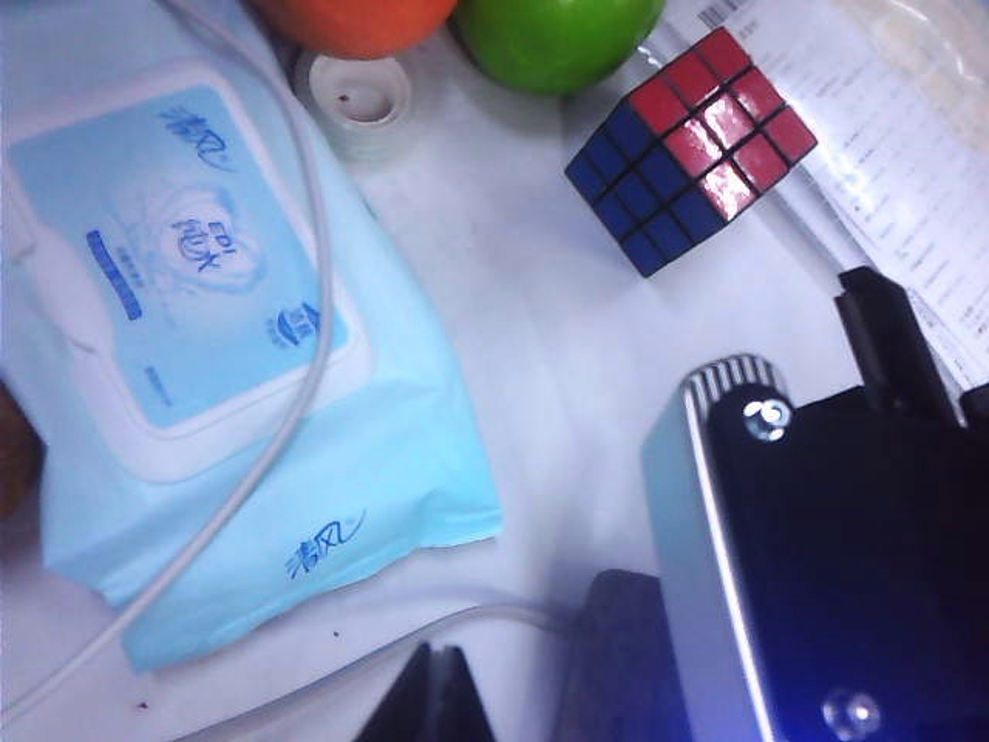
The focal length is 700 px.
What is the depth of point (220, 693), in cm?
22.2
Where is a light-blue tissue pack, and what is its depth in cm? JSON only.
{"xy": [203, 356], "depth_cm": 20.0}
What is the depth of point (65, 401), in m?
0.189
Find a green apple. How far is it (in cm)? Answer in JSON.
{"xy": [557, 31], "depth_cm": 24.4}
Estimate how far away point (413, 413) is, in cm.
21.8
